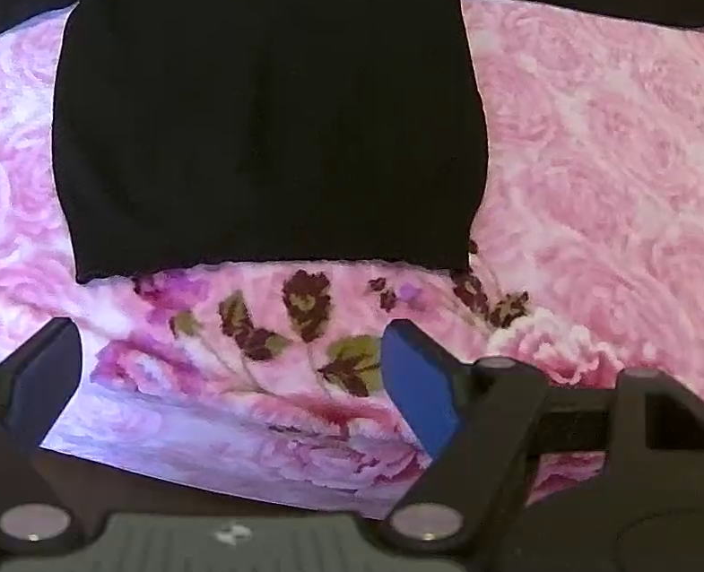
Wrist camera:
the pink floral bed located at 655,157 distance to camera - 652 millimeters.
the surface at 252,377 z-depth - 522 millimeters.
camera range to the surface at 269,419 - 521 millimeters.
